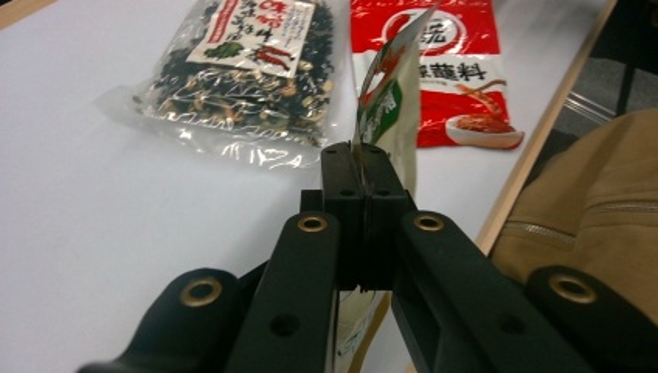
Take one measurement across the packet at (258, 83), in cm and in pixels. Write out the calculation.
Real size ≈ 16.9 cm
Opposite edges: (146, 83), (332, 83)
Size in the image = 332 - 146 = 186 px
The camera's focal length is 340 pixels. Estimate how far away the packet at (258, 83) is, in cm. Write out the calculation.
Distance from the camera = focal length * real size / size in the image = 340 * 16.9 / 186 = 30.9 cm
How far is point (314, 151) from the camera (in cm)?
28.3
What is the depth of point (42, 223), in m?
0.252
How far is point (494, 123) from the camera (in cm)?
29.6
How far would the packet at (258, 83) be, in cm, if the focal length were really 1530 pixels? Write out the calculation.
Distance from the camera = focal length * real size / size in the image = 1530 * 16.9 / 186 = 139.0 cm
